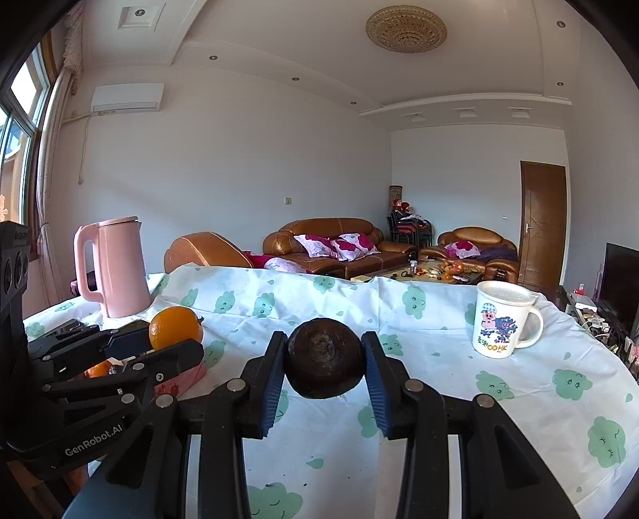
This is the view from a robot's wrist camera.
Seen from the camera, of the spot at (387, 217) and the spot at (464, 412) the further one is the spot at (387, 217).
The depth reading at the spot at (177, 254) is 1.5 metres.
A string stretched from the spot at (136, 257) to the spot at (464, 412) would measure 0.6 metres.
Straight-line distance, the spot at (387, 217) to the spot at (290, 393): 4.4 metres.
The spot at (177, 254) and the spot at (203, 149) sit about 1.4 metres from each other.
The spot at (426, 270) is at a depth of 2.0 metres.
